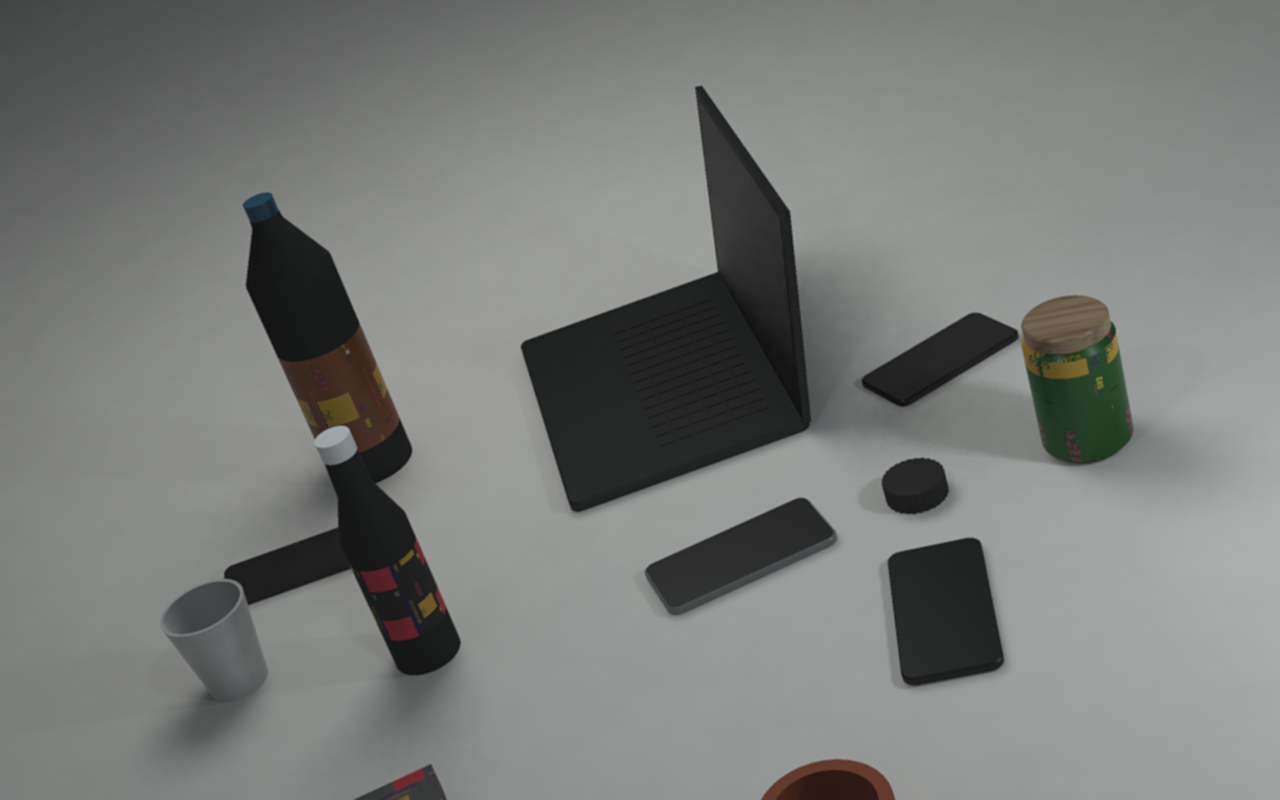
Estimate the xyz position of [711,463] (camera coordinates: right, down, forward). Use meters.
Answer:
(0.067, 0.059, 1.726)

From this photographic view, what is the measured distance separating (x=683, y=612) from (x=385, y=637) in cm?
25.6

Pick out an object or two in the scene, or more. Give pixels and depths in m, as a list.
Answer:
- bottle (387, 562): 1.523 m
- cup (217, 638): 1.586 m

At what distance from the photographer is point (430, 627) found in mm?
1565

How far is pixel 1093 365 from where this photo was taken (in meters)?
1.51

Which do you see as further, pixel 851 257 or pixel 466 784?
pixel 851 257

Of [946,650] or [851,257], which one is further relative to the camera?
[851,257]

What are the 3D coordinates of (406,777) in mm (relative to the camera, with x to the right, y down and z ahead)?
(-181, 292, 1430)

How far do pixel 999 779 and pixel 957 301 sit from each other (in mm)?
671

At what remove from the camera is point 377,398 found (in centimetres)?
185.1

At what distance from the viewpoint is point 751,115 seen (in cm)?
239.1

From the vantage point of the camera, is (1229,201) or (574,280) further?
(574,280)

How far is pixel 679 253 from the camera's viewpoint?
2117 millimetres

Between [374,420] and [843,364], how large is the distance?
47.0 centimetres

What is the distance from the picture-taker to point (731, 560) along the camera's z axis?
1580 mm

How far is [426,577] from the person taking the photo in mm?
1556

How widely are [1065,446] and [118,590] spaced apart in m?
0.94

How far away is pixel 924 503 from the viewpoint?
5.147 feet
